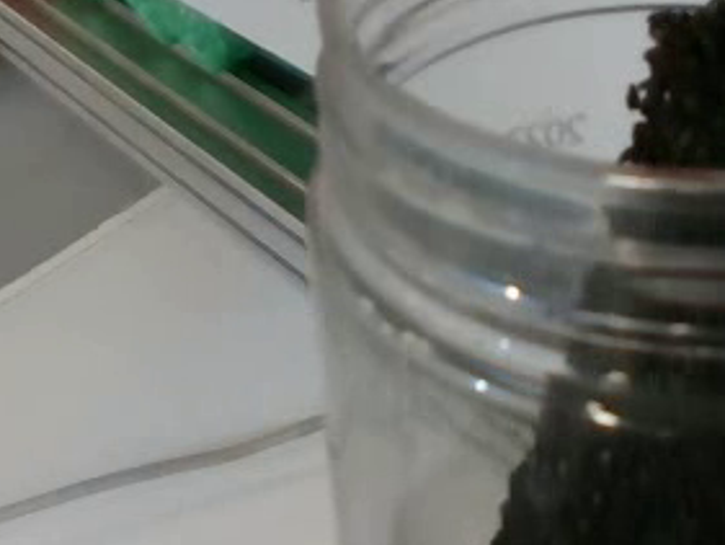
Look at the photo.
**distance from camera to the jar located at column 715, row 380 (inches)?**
4.3

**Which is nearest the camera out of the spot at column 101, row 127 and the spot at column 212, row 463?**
spot at column 212, row 463

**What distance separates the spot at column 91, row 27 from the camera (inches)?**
38.2

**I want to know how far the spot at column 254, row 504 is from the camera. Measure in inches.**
28.6

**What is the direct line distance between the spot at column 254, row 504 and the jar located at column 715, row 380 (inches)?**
24.8

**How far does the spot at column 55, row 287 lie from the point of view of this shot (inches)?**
35.0

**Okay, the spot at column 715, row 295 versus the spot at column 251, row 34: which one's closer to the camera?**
spot at column 715, row 295

